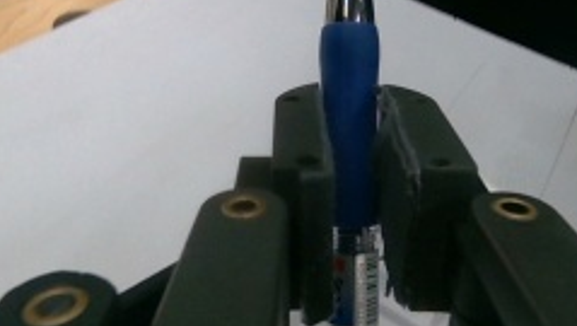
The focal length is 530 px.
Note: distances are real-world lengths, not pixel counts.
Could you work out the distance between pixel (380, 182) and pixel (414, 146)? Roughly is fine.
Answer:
around 16 millimetres
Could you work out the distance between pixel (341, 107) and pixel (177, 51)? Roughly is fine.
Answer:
around 354 millimetres
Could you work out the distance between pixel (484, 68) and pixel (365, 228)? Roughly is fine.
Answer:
around 425 millimetres
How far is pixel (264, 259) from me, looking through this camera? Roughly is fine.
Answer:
around 68 millimetres
